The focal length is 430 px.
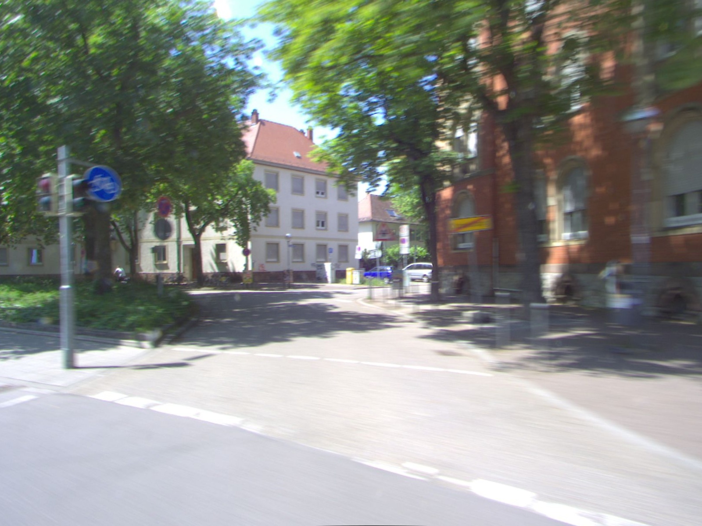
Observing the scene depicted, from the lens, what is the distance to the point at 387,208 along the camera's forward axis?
57.2 m

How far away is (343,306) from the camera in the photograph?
56.0ft

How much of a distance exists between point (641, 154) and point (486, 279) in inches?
468

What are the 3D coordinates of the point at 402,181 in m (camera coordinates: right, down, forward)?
(2.29, -3.51, 19.18)

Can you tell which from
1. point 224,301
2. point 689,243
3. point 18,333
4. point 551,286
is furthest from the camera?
point 224,301

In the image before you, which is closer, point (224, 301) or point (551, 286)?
point (551, 286)

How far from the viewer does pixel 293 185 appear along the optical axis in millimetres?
40118

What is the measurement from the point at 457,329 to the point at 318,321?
4.05 meters

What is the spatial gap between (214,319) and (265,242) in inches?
986

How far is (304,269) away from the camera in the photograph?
4065cm

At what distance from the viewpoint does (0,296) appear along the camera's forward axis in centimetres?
1357

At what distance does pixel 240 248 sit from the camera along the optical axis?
37800mm

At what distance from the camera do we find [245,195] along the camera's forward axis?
3081 cm

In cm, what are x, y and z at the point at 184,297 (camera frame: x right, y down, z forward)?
(-529, 105, 1391)

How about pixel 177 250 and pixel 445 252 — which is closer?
pixel 445 252

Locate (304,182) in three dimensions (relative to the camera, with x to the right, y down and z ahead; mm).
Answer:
(-4333, -7282, 40701)

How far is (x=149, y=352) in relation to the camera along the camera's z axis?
8468 mm

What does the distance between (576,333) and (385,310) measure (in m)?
7.12

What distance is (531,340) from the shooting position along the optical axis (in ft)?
26.9

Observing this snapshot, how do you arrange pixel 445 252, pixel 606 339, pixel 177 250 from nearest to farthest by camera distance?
pixel 606 339
pixel 445 252
pixel 177 250

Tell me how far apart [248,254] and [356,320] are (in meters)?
20.7

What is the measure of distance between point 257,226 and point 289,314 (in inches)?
973

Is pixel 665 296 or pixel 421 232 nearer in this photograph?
pixel 665 296
